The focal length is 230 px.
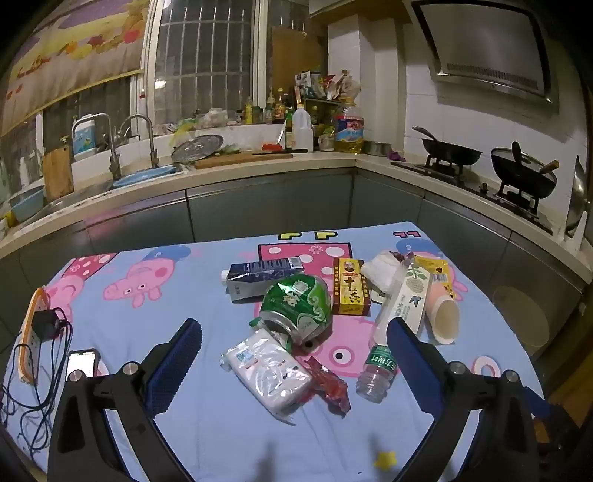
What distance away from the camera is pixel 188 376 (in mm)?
249

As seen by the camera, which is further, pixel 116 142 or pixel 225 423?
pixel 116 142

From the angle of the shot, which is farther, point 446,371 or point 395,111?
point 395,111

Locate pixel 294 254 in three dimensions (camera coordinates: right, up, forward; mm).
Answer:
(1, 1, 487)

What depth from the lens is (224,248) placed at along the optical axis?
0.513 m

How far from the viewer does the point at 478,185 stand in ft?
2.237

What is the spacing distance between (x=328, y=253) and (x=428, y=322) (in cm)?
25.4

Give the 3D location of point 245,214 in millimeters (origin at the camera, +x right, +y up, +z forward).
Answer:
(-179, 154, 838)

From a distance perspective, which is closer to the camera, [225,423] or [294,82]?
[225,423]

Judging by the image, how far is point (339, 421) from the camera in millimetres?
209

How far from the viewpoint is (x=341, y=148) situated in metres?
1.161

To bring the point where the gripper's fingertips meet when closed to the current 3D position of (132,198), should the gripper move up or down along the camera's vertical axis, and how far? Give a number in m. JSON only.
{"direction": "up", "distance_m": 0.215}

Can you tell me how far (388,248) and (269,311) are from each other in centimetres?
34.9

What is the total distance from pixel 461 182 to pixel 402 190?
26.0cm

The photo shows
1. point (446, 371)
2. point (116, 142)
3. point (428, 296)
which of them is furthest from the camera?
point (116, 142)

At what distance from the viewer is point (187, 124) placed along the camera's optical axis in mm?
1014

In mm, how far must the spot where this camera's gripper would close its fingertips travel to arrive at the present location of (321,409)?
177

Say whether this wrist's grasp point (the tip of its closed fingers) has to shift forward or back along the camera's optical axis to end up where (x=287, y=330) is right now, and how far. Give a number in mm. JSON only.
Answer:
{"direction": "forward", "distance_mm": 133}

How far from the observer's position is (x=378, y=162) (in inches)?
37.48

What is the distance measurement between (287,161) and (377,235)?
0.474 meters

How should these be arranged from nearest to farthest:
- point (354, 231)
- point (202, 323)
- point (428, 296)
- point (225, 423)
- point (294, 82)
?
point (225, 423)
point (428, 296)
point (202, 323)
point (354, 231)
point (294, 82)

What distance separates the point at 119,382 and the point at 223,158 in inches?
36.24

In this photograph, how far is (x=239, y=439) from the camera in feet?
0.613

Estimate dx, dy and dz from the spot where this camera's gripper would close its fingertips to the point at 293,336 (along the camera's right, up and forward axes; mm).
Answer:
(1, -64, 136)

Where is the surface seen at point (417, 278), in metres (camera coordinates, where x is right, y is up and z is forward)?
(0.179, -0.034, 0.292)

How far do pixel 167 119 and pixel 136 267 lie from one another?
1087mm

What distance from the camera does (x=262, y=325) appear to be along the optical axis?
0.965 ft
